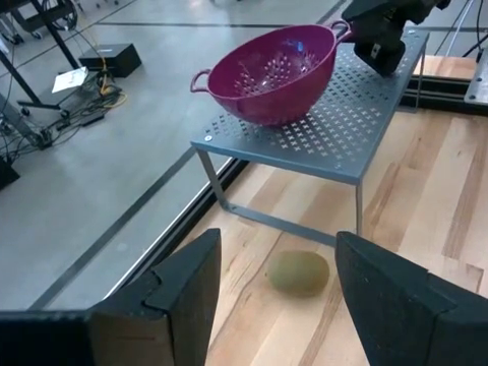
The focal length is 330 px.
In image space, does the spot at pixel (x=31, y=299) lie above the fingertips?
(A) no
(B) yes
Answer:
A
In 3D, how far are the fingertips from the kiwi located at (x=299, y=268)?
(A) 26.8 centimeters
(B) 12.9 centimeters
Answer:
A
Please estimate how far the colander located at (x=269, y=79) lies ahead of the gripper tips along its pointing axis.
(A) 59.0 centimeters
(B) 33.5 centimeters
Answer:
B
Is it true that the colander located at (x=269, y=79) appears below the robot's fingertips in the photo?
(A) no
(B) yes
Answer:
A
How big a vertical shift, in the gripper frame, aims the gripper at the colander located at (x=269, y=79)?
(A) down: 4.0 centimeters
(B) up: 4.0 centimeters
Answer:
B
